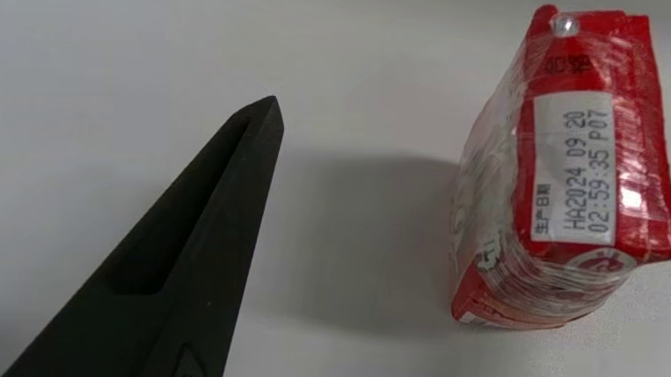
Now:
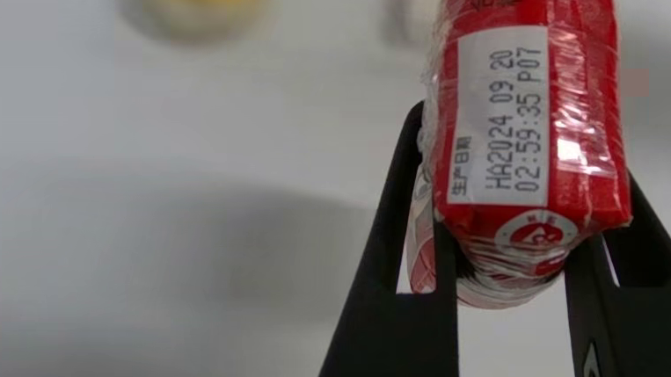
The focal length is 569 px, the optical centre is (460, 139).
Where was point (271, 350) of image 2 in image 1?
[2, 237]
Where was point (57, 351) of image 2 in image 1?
out of view
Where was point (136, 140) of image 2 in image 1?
out of view
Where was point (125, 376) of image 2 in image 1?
out of view
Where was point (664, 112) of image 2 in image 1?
out of view
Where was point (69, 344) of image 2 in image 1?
out of view
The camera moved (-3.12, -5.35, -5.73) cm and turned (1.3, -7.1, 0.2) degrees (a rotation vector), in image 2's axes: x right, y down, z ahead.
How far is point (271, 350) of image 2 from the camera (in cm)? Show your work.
In image 1: (2, 237)
Lens distortion: too large to triangulate
Depth ~ 22.8 cm
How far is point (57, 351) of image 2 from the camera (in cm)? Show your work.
In image 1: out of view, so can't triangulate
Depth ~ 22.7 cm
